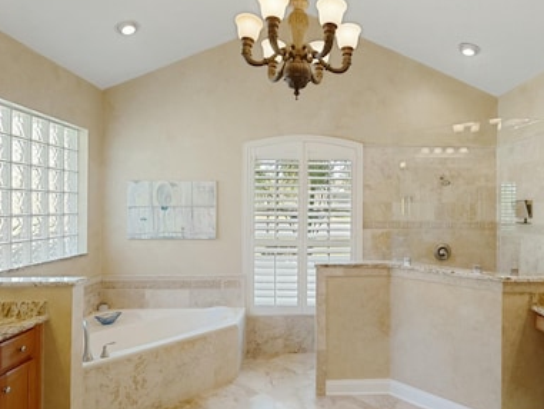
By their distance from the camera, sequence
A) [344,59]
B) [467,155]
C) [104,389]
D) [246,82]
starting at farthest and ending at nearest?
[246,82], [467,155], [104,389], [344,59]

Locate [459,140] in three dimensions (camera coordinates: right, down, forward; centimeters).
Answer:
(173, -59, 351)

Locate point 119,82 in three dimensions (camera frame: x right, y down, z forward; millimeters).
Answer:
(-1528, -1249, 4297)

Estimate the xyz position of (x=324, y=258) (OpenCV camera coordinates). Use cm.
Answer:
(57, 55, 412)

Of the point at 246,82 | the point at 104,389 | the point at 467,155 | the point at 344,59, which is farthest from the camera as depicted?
the point at 246,82

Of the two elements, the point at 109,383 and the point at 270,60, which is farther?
the point at 109,383

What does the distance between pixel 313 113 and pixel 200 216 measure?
1.58 metres

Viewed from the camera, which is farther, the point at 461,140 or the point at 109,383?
the point at 461,140

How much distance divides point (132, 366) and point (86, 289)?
1422 millimetres

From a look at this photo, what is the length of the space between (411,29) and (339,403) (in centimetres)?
321

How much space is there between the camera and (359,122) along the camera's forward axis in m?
4.13

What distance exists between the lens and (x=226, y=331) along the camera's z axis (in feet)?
11.4

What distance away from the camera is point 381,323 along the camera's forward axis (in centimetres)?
309

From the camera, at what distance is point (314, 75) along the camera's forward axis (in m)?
2.22

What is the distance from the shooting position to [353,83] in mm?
4125

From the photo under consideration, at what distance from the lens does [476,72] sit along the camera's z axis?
376 centimetres

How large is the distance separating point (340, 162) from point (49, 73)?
270 centimetres

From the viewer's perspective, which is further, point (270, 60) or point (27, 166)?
point (27, 166)

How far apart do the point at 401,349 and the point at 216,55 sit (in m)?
3.33

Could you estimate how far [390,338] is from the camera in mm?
3083

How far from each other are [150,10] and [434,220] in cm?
295

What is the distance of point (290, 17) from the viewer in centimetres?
212

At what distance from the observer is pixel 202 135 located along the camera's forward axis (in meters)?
4.25
